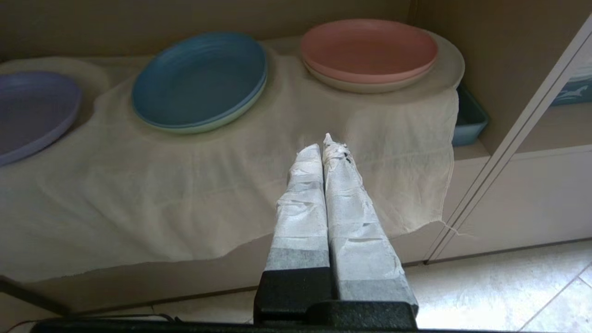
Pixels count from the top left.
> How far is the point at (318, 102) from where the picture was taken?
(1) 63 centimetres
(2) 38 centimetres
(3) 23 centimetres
(2)
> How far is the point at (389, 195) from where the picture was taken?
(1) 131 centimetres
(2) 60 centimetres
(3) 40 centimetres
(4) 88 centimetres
(3)
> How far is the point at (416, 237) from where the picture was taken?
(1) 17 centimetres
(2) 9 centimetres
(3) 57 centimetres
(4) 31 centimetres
(3)
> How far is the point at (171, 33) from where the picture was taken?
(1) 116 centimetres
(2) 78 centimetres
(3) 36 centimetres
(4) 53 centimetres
(4)
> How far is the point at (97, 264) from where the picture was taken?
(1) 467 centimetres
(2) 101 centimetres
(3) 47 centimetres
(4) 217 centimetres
(3)
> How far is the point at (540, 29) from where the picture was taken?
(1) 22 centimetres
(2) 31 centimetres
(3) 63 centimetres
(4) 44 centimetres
(2)
